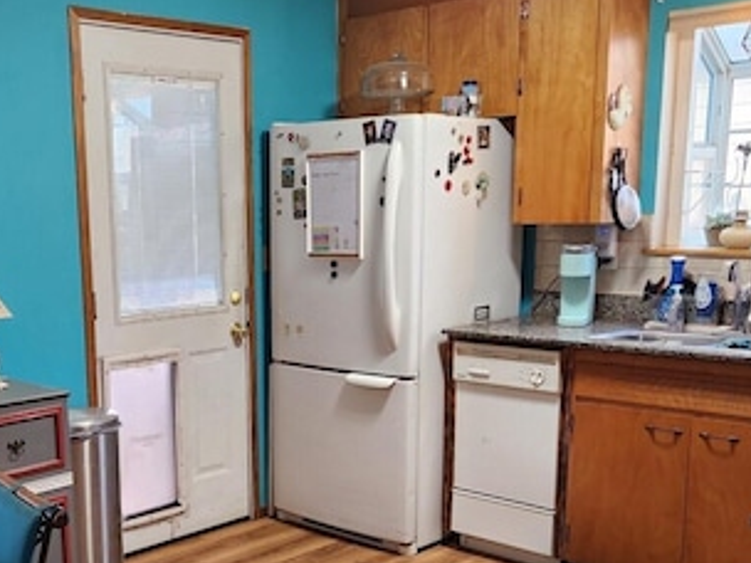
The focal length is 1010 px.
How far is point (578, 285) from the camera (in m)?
4.020
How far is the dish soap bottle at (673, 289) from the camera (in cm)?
383.4
